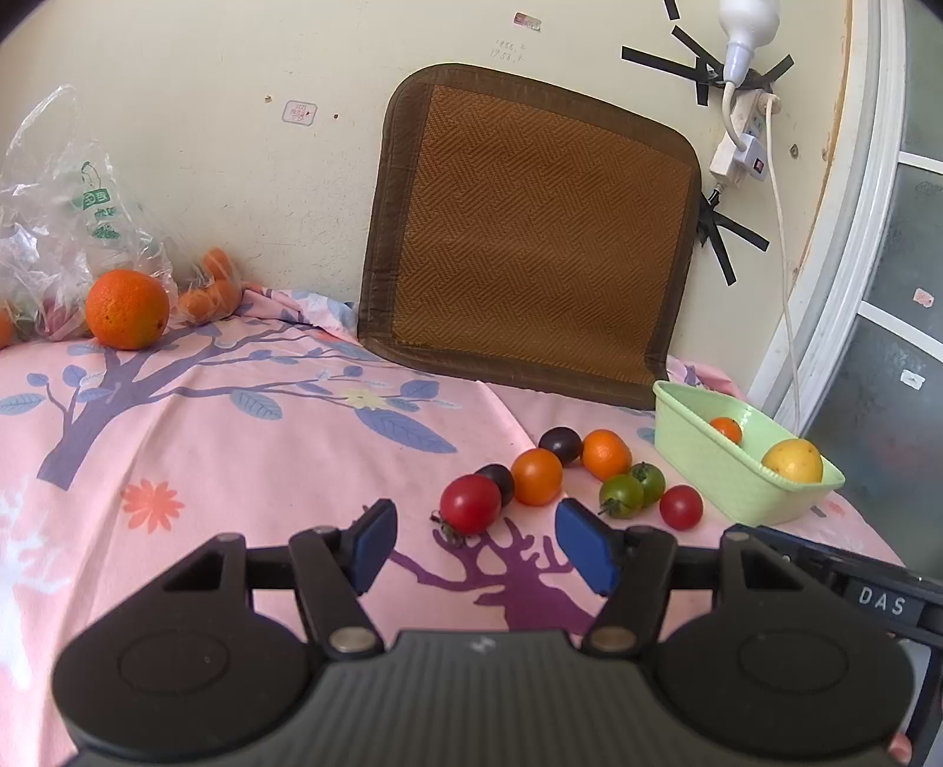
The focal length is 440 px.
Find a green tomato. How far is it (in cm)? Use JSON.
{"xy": [620, 494], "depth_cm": 24.7}
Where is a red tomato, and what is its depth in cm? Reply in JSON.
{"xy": [682, 507], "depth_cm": 25.2}
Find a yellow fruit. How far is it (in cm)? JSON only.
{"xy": [794, 459], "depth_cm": 30.0}
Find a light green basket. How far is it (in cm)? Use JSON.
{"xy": [725, 472], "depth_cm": 29.3}
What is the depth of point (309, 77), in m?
0.326
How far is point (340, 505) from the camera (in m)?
0.200
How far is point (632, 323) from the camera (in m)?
0.519
